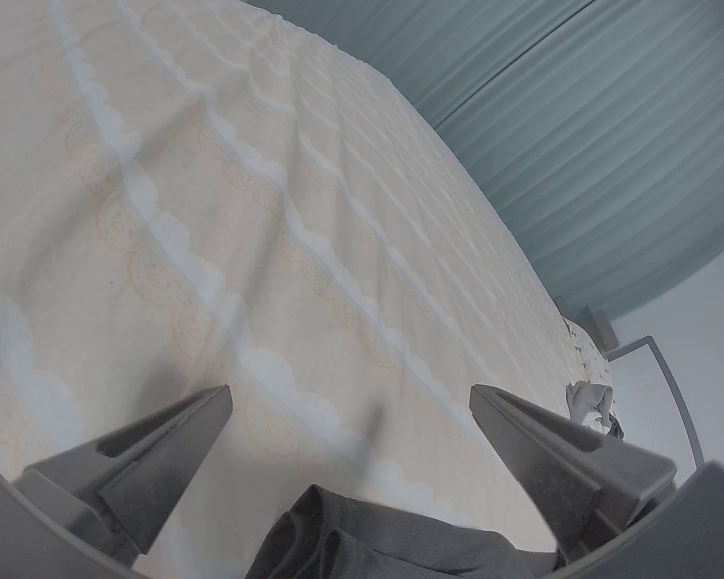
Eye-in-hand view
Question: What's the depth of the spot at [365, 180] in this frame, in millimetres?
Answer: 254mm

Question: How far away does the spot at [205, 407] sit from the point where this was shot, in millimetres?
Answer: 69mm

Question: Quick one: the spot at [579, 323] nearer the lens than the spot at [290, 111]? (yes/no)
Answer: No

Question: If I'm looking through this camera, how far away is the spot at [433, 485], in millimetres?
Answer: 144mm

